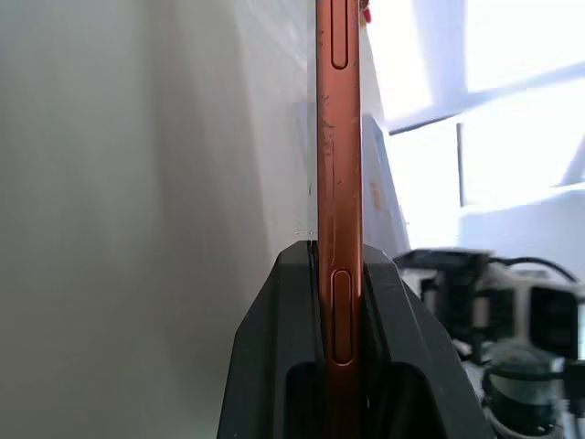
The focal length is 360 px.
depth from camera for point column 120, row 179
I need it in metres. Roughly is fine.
approximately 0.12m
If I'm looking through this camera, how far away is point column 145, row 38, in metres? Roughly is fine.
approximately 0.14m
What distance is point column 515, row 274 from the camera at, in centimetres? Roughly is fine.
approximately 26cm
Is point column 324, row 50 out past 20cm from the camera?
no
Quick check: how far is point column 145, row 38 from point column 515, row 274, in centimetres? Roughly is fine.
approximately 27cm
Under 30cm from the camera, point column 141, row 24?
yes
